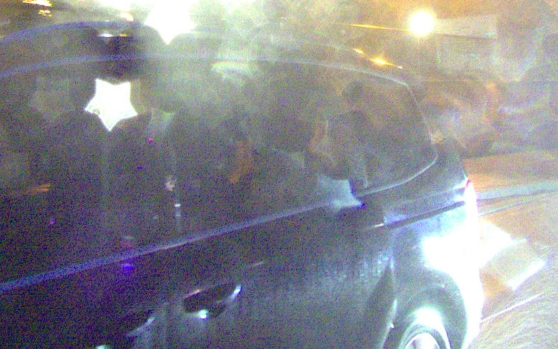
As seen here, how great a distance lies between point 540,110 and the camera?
736 inches

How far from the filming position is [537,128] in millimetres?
18604

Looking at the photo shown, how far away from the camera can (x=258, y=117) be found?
7.69ft

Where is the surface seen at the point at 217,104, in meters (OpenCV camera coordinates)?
(-0.22, -0.24, 2.31)

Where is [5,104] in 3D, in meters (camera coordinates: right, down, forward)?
(-0.66, -0.16, 1.51)

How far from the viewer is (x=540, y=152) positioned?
16515 millimetres

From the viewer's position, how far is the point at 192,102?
76.6 inches

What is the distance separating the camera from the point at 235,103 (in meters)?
2.17

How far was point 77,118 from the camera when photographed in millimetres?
1952

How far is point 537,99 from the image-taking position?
60.7 ft

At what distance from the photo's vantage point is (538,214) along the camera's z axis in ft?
29.7
